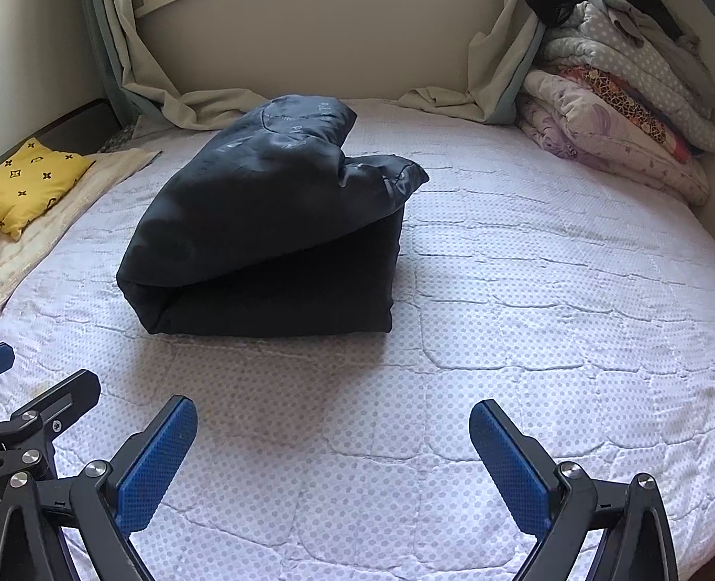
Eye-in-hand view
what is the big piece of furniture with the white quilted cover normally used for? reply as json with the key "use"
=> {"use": "sleeping"}
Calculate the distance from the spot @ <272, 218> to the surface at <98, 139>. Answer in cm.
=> 122.7 centimetres
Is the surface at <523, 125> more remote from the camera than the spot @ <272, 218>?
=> Yep
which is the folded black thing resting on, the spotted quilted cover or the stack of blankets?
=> the spotted quilted cover
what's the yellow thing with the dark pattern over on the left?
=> a cushion
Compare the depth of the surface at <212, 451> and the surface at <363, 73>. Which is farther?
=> The surface at <363, 73>
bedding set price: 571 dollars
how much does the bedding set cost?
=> 571 dollars
